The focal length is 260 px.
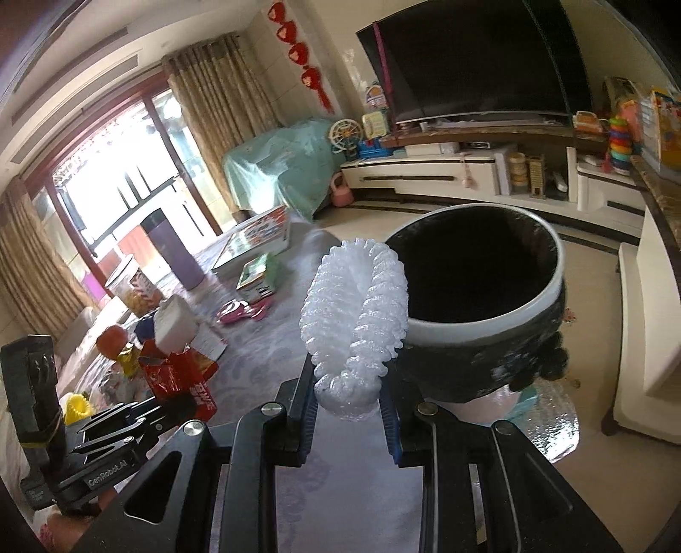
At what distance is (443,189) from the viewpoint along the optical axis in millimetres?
1238

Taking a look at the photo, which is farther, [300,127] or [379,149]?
[300,127]

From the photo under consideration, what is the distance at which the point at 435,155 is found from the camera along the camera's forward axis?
3.840 ft

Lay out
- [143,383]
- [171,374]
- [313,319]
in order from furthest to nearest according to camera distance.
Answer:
[143,383], [171,374], [313,319]

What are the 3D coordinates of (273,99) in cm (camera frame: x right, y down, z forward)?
(-72.1, -191.9, 202.6)

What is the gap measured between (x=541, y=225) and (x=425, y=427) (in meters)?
0.235

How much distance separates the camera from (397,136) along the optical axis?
129.4 cm

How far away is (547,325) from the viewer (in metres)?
0.144

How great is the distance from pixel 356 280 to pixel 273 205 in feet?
5.954

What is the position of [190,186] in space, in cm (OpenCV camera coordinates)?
(-142.1, -97.1, 196.7)

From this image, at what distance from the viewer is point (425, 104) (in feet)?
3.739

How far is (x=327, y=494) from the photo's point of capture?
0.135 m

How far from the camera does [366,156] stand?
157.5 centimetres

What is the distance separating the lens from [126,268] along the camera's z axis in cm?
43.5

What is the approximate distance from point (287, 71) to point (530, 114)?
1.978 meters

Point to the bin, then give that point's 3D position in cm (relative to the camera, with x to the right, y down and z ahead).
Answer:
(481, 277), at (16.9, -1.9, 29.7)

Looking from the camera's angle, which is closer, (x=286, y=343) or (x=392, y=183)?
(x=286, y=343)

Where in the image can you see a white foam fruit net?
(358, 319)

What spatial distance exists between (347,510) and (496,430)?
123 mm
